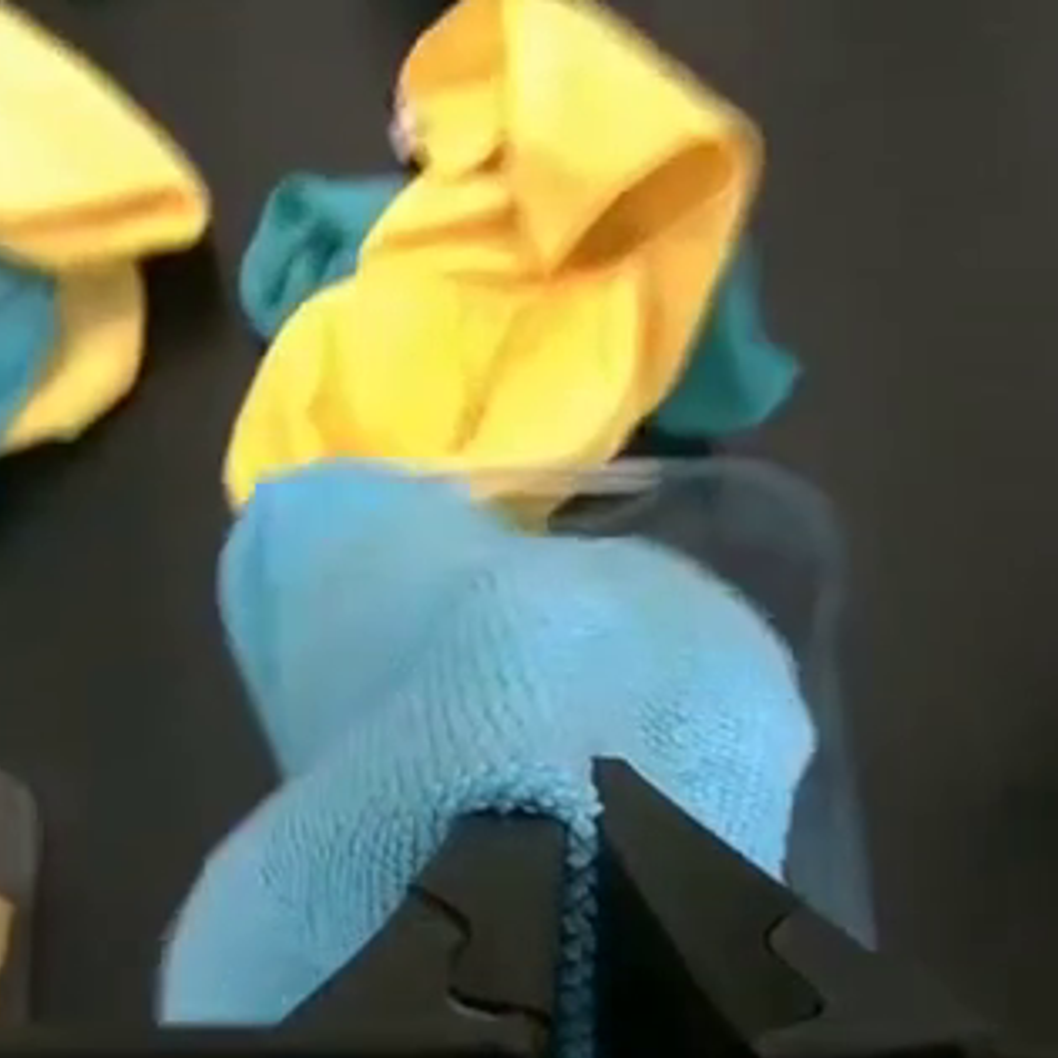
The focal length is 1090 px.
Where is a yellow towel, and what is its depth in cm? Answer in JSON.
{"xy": [488, 354], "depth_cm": 40.7}
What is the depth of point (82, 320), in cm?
41.9
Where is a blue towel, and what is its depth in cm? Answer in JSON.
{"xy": [733, 384], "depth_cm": 43.0}
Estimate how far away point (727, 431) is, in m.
0.444
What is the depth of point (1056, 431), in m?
0.452
